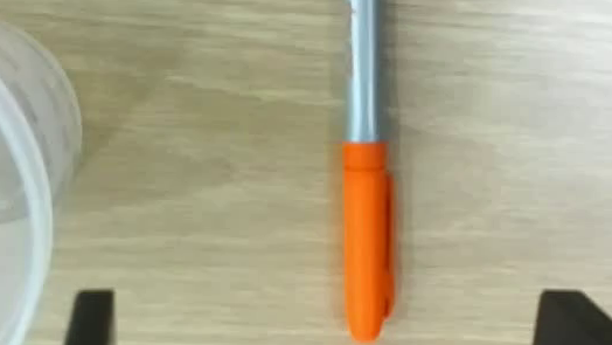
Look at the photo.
> depth from camera for the table @ column 180, row 101
In cm, please.
26.1
> Depth reading at the surface at column 506, row 91? In cm, please.
26.9
> What depth does the camera see the surface at column 172, row 130 at? In cm, please.
26.3
> I need the actual distance from the table @ column 180, row 101 to the surface at column 172, row 130, not the on-screen one. In cm, please.
0.9
> How far does the surface at column 391, row 198 lie from the point of view of this shot? In cm, please.
27.4
> what is distance of the surface at column 505, row 4 to the camera
In cm, please.
26.2
> What's the distance from my viewpoint to the surface at column 548, row 213? In cm, please.
28.0
> If I'm looking through this camera, how far away is the surface at column 195, row 193? In cm, please.
26.9
